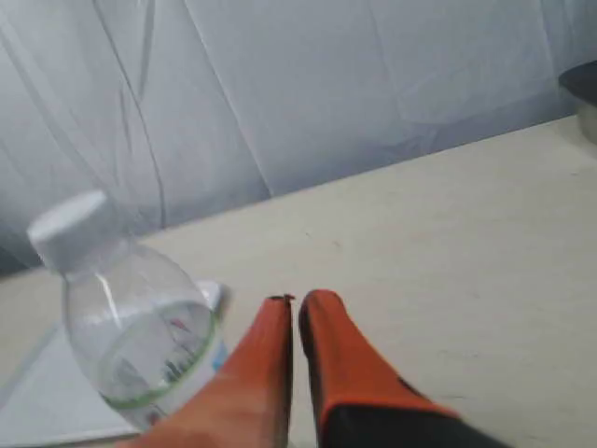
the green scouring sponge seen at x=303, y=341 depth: no green scouring sponge in this image
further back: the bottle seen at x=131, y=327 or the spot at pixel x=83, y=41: the spot at pixel x=83, y=41
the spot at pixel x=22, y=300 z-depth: 0.719 m
